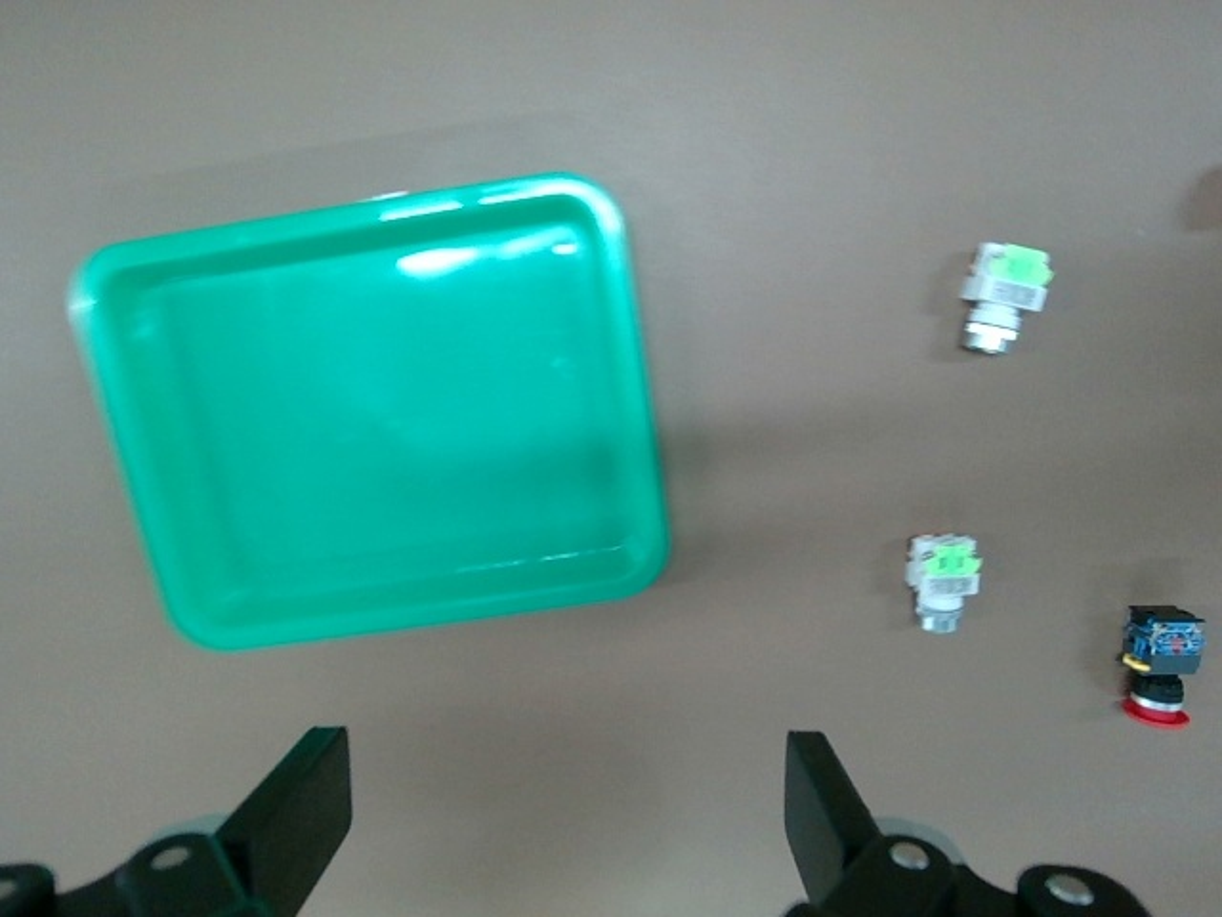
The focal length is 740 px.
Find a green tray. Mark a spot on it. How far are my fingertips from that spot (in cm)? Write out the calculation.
Where the fingertips would meet: at (570, 746), depth ≈ 16.4 cm
Green tray: at (375, 405), depth ≈ 48.3 cm
Ahead = object depth − fingertip depth = 48.3 − 16.4 = 31.9 cm
Right of the fingertips ≈ -14.8 cm
Down from the fingertips ≈ -10.2 cm
Total distance = √(ahead² + right² + down²) = √(31.9² + (-14.8)² + (-10.2)²) = 36.6 cm
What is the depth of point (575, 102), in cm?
44.3
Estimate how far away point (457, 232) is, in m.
0.453
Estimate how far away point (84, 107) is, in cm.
44.5
